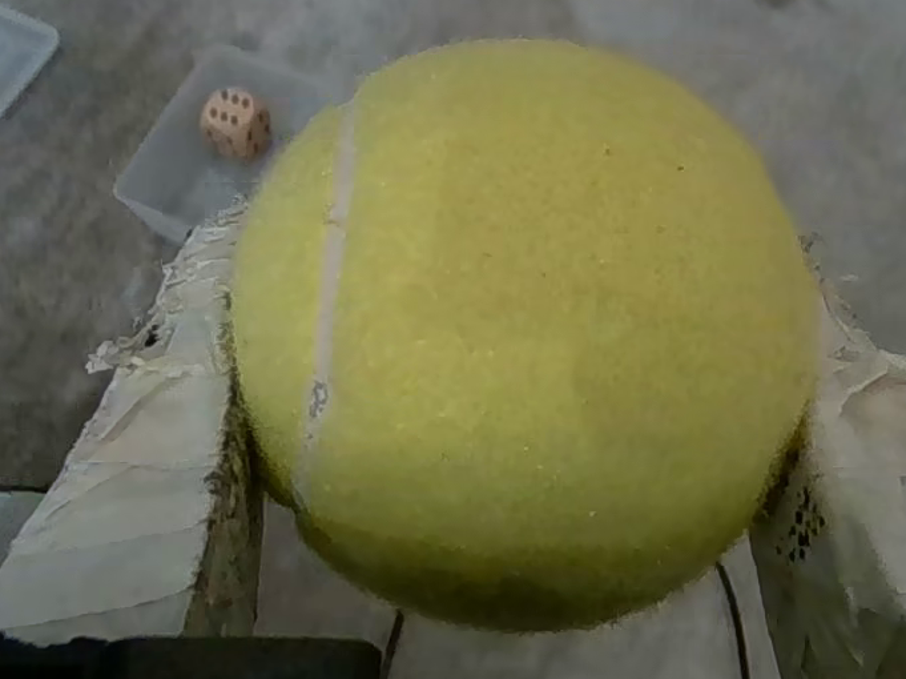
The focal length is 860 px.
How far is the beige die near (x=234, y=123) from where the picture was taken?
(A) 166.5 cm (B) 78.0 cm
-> B
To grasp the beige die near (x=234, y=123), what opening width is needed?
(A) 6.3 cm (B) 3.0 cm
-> A
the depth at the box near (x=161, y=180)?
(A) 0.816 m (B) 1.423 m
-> A
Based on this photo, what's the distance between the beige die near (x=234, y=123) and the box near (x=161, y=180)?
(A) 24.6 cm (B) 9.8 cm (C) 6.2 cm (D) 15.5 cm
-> B
